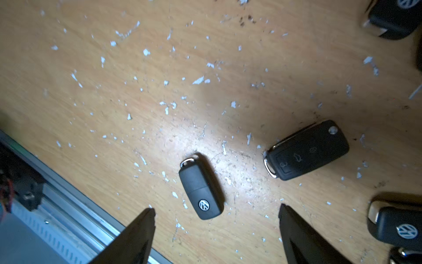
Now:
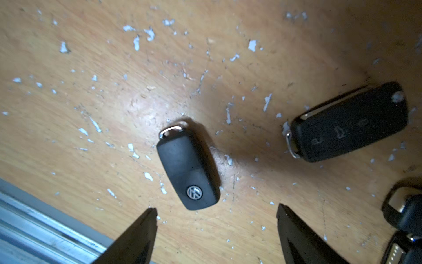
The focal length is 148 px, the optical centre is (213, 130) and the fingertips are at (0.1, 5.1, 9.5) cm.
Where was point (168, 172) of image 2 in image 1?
[186, 191]
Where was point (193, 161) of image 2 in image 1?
[201, 181]
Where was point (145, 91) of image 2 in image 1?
[171, 137]
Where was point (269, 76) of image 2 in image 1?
[247, 121]
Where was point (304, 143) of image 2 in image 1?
[276, 166]
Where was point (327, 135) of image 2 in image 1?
[289, 160]
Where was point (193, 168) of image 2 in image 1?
[202, 186]
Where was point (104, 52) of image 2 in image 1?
[149, 117]
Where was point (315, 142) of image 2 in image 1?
[282, 165]
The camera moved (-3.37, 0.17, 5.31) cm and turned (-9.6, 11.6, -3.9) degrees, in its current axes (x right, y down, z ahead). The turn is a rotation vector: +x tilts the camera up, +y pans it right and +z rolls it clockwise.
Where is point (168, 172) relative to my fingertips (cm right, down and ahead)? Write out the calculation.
Same point in image 1: (186, 191)
Lens distortion: small
Without the rotation = (186, 191) rotated by (9.6, -11.6, 3.9) degrees = (152, 163)
Disparity in x = 152 - 168 = -16 px
Pixels from centre = 152 - 213 = -61 px
Depth = (focal length * move right - pixels from centre * move ahead) / disparity = (148 * (-3.37) - (-61) * 5.31) / (-16) = (-498.76 - (-323.91)) / (-16) = -174.85 / (-16) = 10.9 cm
Right of the camera ≈ -3.4 cm
Down from the camera ≈ 2.9 cm
From the fingertips = (right, down, depth) - fingertips = (-3.4, 2.9, 10.9) - (0.1, 5.1, 9.5) = (-3.5, -2.2, 1.4) cm
Would the fingertips close on that exact spot? no
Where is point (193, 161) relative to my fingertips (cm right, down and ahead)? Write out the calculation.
Same point in image 1: (201, 181)
Lens distortion: small
Without the rotation = (201, 181) rotated by (9.6, -11.6, 3.9) degrees = (168, 154)
Disparity in x = 168 - 193 = -25 px
Pixels from centre = 168 - 213 = -45 px
Depth = (focal length * move right - pixels from centre * move ahead) / disparity = (148 * (-3.37) - (-45) * 5.31) / (-25) = (-498.76 - (-238.95)) / (-25) = -259.81 / (-25) = 10.4 cm
Right of the camera ≈ -1.4 cm
Down from the camera ≈ 2.0 cm
From the fingertips = (right, down, depth) - fingertips = (-1.4, 2.0, 10.4) - (0.1, 5.1, 9.5) = (-1.5, -3.1, 0.9) cm
Would the fingertips close on that exact spot? no
